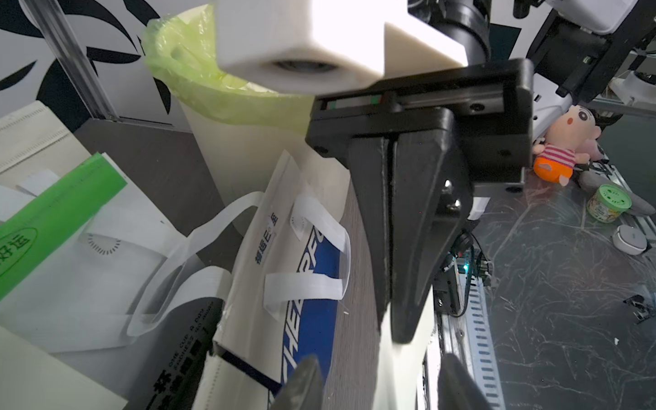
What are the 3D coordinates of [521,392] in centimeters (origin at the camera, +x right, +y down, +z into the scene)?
(27.9, 25.4, 40.4)

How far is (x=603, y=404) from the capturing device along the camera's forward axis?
1.273 ft

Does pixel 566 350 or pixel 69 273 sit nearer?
pixel 69 273

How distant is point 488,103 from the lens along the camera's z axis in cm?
11.3

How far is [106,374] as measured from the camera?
0.989 ft

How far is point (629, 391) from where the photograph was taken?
39.6 centimetres

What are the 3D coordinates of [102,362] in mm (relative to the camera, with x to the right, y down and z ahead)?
(-186, 124, 293)

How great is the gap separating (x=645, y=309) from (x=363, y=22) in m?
0.706

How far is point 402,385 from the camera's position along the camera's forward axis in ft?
0.374

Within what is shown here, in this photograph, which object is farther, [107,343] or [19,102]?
[19,102]

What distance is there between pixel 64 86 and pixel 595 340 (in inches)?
44.18

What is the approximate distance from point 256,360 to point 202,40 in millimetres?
398

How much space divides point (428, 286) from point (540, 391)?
43.3cm

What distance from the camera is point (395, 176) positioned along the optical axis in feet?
0.393

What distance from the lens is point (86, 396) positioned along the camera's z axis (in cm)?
26.3

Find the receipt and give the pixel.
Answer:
(386, 409)

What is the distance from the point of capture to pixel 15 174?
338 mm

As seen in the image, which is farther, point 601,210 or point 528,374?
point 601,210
